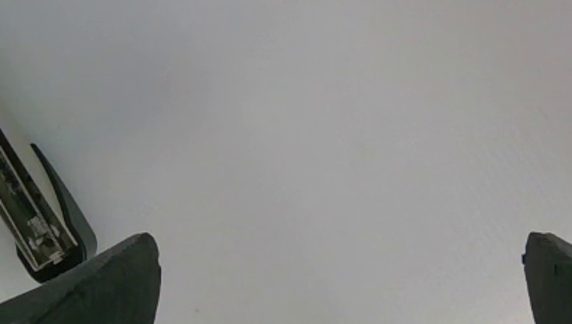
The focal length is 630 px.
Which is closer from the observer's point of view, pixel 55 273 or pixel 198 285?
pixel 55 273

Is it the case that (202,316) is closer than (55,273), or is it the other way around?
(55,273)

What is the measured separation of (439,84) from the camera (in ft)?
1.05

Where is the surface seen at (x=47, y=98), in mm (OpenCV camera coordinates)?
(-115, -31, 320)

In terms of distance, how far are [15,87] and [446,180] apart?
21.9cm

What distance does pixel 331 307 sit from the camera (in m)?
0.32

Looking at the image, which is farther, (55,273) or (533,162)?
(533,162)

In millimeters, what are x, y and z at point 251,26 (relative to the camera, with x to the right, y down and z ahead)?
(-16, -68, 320)

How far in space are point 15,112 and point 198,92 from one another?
0.290ft

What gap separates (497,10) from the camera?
320mm

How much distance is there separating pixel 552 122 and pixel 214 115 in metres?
0.17

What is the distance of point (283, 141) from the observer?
1.045ft

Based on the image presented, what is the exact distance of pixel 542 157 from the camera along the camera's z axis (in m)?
0.32

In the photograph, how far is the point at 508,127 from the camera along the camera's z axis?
1.043ft

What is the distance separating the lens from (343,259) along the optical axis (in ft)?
1.04

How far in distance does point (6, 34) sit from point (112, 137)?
7.1 cm

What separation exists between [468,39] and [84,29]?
19.3 cm

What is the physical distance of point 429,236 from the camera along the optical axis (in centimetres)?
31.6

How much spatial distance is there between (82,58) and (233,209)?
0.343 feet

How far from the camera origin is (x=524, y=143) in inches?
12.51

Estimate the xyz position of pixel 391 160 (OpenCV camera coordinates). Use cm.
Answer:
(5.4, -0.1, 31.8)
